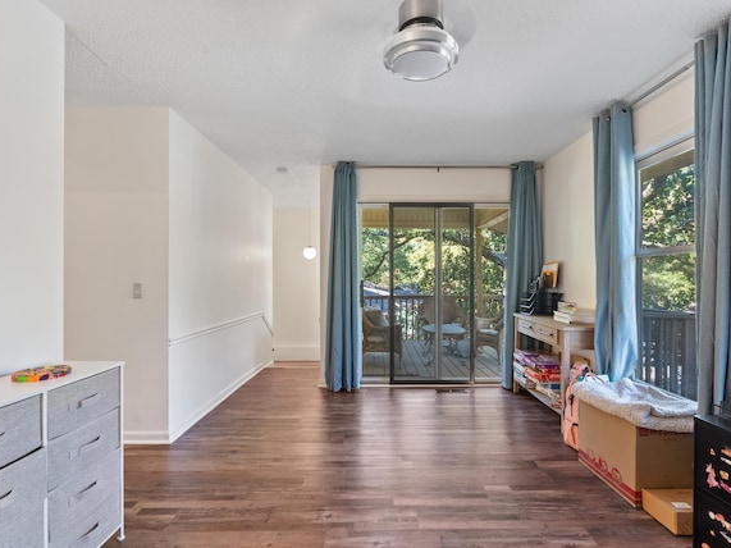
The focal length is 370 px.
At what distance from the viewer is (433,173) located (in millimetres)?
4439

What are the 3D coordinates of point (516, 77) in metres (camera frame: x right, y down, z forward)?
(1.01, -1.31, 2.42)

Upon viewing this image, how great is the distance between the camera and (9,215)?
5.39 feet

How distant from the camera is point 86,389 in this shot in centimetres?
163

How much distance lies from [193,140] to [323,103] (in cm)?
132

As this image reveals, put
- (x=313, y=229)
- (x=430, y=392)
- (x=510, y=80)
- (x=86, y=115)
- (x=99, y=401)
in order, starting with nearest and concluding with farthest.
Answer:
(x=99, y=401) → (x=510, y=80) → (x=86, y=115) → (x=430, y=392) → (x=313, y=229)

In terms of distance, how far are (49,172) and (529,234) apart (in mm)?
4179

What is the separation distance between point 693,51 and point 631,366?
6.95 feet

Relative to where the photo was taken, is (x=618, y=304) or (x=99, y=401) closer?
(x=99, y=401)

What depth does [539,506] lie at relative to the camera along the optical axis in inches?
80.8

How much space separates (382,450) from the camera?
275cm

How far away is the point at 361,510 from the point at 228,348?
2.59m

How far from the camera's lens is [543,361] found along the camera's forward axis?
351 centimetres

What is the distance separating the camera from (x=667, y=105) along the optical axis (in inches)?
97.1

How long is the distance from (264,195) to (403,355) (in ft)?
9.66

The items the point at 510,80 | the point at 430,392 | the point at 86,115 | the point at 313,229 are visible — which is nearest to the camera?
the point at 510,80

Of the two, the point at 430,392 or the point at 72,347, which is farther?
the point at 430,392

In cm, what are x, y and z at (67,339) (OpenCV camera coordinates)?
(-228, 50, 287)

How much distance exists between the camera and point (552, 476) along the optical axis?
7.73ft

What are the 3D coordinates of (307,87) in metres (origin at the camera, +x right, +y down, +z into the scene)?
(-0.40, -1.30, 2.58)

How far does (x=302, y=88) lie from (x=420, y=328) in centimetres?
297

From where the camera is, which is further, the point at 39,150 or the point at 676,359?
the point at 676,359

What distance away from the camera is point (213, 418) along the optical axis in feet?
11.3
